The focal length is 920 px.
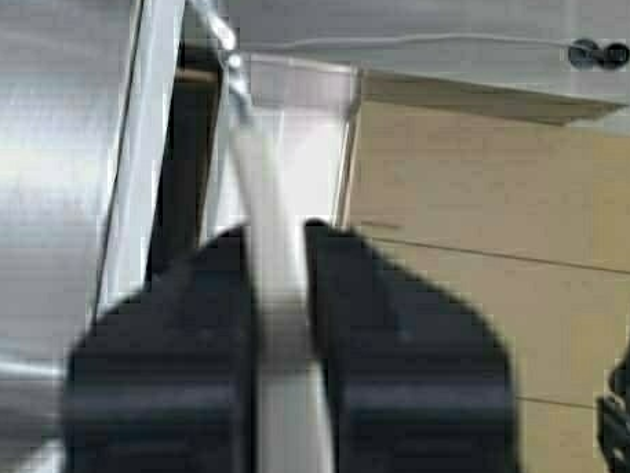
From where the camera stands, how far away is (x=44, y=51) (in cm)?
73.3

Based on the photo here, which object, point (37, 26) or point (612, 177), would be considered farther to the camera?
point (612, 177)

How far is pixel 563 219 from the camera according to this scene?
83.23 inches

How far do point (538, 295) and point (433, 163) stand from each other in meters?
0.389

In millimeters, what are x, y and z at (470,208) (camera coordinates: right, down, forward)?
(358, -64, 2115)

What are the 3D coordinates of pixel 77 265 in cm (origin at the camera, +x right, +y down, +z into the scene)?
(-19.0, 2.3, 73.4)

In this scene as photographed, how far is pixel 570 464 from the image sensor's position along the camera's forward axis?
6.958ft

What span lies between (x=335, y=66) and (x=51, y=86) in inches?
46.38

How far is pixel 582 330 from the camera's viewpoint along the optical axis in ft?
6.948

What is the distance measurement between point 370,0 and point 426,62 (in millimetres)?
170

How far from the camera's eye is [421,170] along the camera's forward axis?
2.114m

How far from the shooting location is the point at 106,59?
0.734m

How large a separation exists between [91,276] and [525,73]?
51.68 inches

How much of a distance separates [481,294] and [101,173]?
1502 mm

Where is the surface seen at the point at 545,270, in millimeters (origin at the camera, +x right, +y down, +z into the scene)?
(529, 79, 2116)

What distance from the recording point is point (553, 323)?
2118 millimetres

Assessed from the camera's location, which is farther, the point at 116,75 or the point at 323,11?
the point at 323,11

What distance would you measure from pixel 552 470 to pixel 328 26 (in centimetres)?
112.6

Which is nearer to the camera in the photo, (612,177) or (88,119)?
(88,119)

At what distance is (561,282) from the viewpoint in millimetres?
2116

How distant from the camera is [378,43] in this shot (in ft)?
6.088
